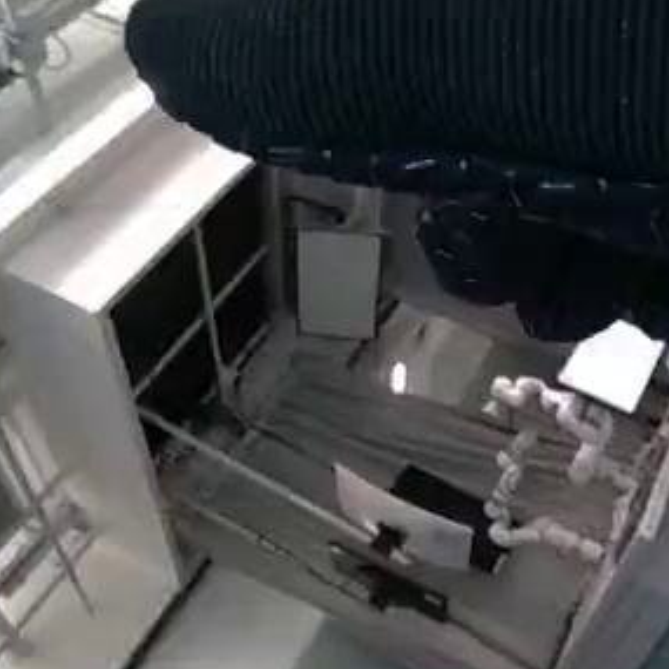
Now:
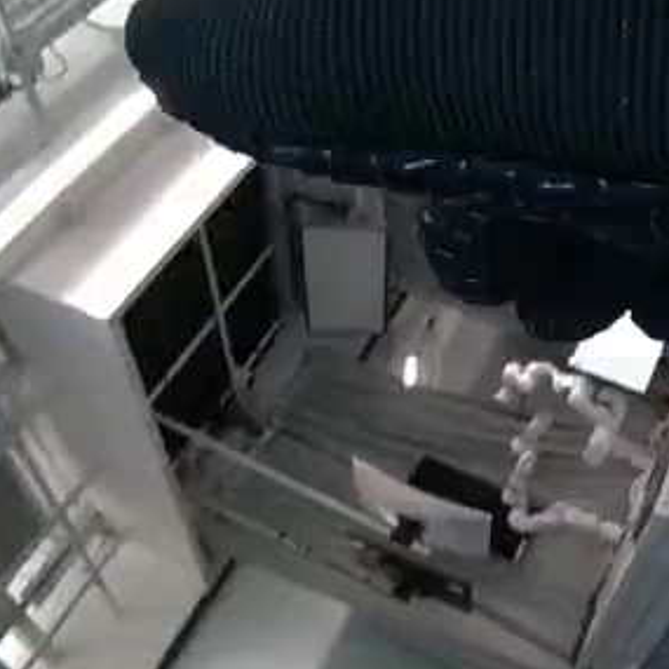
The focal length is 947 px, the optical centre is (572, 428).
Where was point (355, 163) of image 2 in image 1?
on the gripper
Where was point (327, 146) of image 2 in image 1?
on the gripper
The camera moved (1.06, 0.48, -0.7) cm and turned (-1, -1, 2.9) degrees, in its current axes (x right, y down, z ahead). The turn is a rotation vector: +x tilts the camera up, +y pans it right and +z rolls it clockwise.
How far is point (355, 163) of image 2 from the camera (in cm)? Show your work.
Match in image 1: it moves with the camera, so can't triangulate
Depth ≈ 9.2 cm
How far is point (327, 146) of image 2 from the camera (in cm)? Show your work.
Match in image 1: it moves with the camera, so can't triangulate
Depth ≈ 9.0 cm
